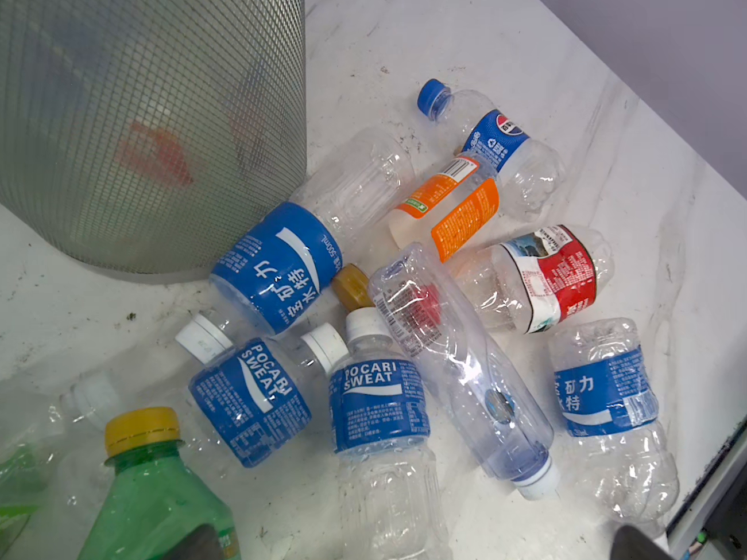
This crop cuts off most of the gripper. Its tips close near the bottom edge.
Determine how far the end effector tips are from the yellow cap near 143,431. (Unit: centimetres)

15.5cm

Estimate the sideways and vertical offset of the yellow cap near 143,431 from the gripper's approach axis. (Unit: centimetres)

left 12.7cm, down 3.4cm

